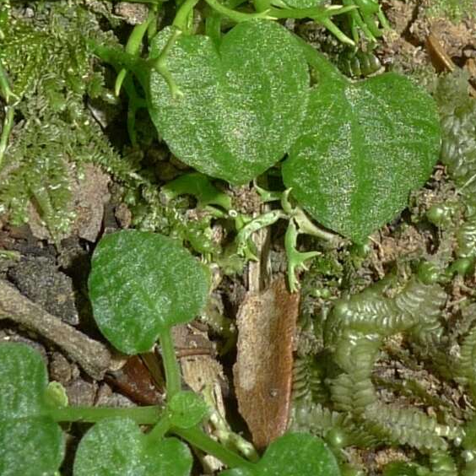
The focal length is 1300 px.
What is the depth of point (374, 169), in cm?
13.2
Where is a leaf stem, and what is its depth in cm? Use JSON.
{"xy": [213, 447], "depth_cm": 12.5}
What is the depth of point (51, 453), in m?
0.122
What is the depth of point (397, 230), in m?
0.136
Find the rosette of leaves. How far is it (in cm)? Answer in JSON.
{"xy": [137, 439], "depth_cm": 12.4}
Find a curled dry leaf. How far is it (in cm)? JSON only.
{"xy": [266, 360], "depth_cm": 13.1}
